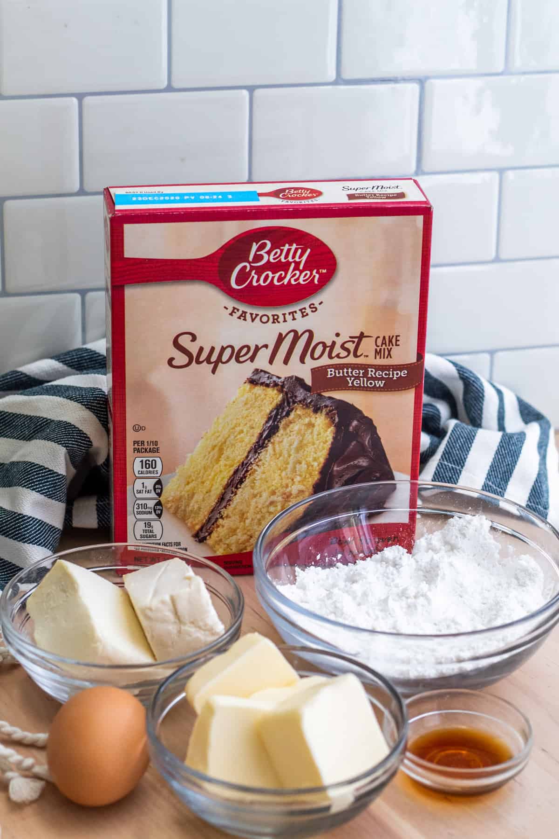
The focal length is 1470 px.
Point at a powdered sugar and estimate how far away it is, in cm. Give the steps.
Location: (427, 584)
Endpoints: (289, 596), (543, 574)
Span in the image = sqrt((543 - 289)^2 + (596 - 574)^2) = 255 px
Actual span: about 11.7 cm
Depth = focal length * actual span / span in the image = 1470 * 11.7 / 255 = 67.4 cm
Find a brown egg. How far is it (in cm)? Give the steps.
Location: (98, 746)
Endpoints: (84, 805), (112, 687)
Span in the image = sqrt((112 - 84)^2 + (805 - 687)^2) = 121 px
Actual span: about 4.6 cm
Depth = focal length * actual span / span in the image = 1470 * 4.6 / 121 = 55.9 cm
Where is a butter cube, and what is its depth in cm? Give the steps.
Location: (323, 734)
Endpoints: (268, 753), (375, 717)
Span in the image = sqrt((375 - 268)^2 + (753 - 717)^2) = 113 px
Actual span: about 4.1 cm
Depth = focal length * actual span / span in the image = 1470 * 4.1 / 113 = 53.3 cm
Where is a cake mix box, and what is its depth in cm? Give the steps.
Location: (259, 353)
Endpoints: (172, 548), (339, 182)
Span in the image = sqrt((339 - 172)^2 + (548 - 182)^2) = 402 px
Actual span: about 18.8 cm
Depth = focal length * actual span / span in the image = 1470 * 18.8 / 402 = 68.7 cm
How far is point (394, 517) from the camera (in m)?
0.724
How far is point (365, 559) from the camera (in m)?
0.715
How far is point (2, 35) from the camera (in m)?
0.738
